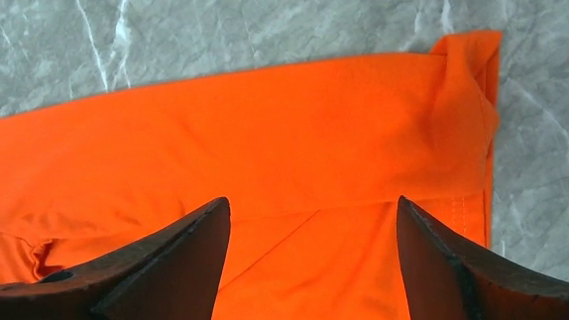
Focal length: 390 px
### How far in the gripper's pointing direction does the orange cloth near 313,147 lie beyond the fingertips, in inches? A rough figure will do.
3

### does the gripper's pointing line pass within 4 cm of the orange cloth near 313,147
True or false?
false

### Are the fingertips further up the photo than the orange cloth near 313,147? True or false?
false

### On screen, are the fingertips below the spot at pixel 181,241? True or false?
false

